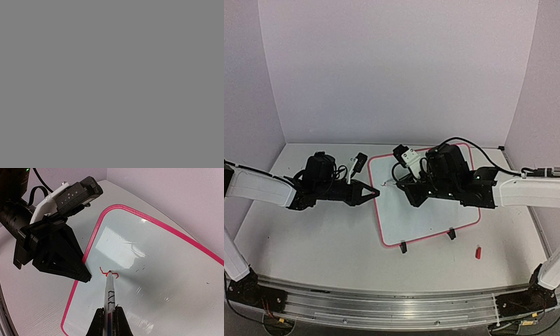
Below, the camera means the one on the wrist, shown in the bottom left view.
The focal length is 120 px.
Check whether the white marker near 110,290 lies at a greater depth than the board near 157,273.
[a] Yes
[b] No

[b]

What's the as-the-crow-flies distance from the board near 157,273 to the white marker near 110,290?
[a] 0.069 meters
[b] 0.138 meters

[a]

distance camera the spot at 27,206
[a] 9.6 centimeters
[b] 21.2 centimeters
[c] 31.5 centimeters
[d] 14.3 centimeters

[d]

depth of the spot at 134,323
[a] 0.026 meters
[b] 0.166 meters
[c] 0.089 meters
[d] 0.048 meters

[b]

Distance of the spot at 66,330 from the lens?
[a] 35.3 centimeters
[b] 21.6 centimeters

[b]

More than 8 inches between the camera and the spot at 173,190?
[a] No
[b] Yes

[b]

